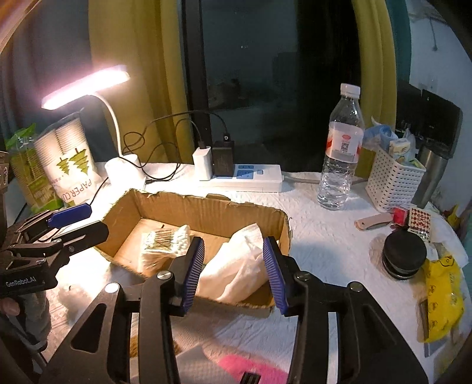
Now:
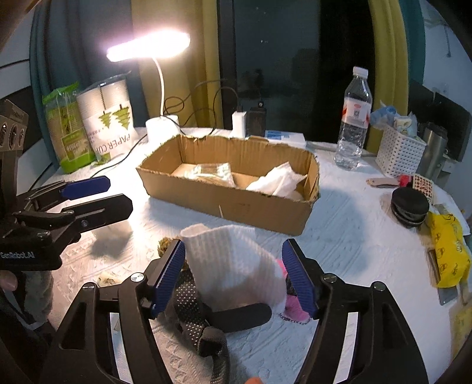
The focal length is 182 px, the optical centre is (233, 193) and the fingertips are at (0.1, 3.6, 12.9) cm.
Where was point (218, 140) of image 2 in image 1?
[173, 197]
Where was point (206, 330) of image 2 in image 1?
out of view
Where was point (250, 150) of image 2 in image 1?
[210, 209]
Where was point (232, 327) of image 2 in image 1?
out of view
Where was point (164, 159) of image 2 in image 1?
[118, 222]
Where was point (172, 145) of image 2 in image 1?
[126, 203]
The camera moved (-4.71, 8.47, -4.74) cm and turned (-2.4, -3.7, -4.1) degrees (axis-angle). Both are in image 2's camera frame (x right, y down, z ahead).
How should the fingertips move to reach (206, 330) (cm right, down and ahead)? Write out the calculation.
In image 1: out of view, so can't triangulate
Estimated depth ≈ 11.4 cm
Right of the camera ≈ -2.2 cm
Down from the camera ≈ 11.0 cm
Offset = (right, down, depth) − fingertips = (-2.2, 11.0, 11.4) − (0.1, 3.6, 12.9) = (-2.3, 7.4, -1.5) cm
Between the fingers? no
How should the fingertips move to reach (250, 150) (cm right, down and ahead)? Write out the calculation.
In image 1: (210, 209)
Lens distortion: small
Corrected for the turn = (210, 209) rotated by (2.4, 3.7, 4.1) degrees = (221, 200)
Shift in y = 200 − 150 = 50 px
Pixels from centre = 200 − 193 = 7 px
Depth = (focal length × move down − pixels from centre × move ahead) / shift = (182 × 8.47 − 7 × (-4.74)) / 50 = (1541.54 − (-33.18)) / 50 = 1574.72 / 50 = 31.5 cm
Right of the camera = (x − centre x) × depth / focal length = (250 − 233) × 31.5 / 182 = 2.9 cm
Down from the camera = (y − centre y) × depth / focal length = (150 − 193) × 31.5 / 182 = -7.4 cm
Offset = (right, down, depth) − fingertips = (2.9, -7.4, 31.5) − (0.1, 3.6, 12.9) = (2.8, -11.0, 18.6) cm
Between the fingers? no
